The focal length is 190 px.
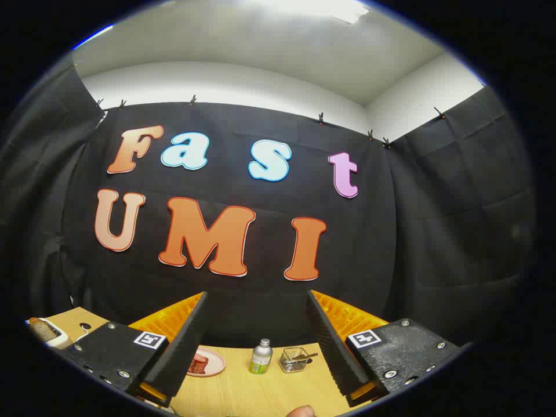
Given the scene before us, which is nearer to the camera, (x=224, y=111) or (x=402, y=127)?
(x=224, y=111)

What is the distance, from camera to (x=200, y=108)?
0.91m

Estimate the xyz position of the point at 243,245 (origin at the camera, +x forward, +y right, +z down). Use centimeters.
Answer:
(74.6, -13.7, 17.2)

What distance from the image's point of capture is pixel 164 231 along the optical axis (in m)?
0.69

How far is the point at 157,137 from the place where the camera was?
2.631 ft

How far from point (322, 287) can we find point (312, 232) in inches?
11.59

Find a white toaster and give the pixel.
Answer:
[51,334]

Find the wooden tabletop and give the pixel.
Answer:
(243, 394)

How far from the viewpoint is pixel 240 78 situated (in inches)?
60.51

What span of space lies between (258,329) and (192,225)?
588 millimetres

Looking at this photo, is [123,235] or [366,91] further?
[366,91]

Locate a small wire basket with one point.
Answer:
(294, 359)

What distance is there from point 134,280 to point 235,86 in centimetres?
196.9

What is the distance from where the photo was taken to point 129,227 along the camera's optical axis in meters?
0.66

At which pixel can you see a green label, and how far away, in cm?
(261, 356), 37.1 cm

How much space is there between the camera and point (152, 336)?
0.06 meters

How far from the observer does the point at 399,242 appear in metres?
0.93

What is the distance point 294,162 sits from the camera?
924mm

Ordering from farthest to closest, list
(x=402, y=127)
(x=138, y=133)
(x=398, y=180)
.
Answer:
(x=402, y=127)
(x=398, y=180)
(x=138, y=133)

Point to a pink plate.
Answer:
(209,363)

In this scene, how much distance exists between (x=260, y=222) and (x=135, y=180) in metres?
0.65

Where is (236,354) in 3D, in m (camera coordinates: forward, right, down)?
(0.504, -0.140, 0.639)
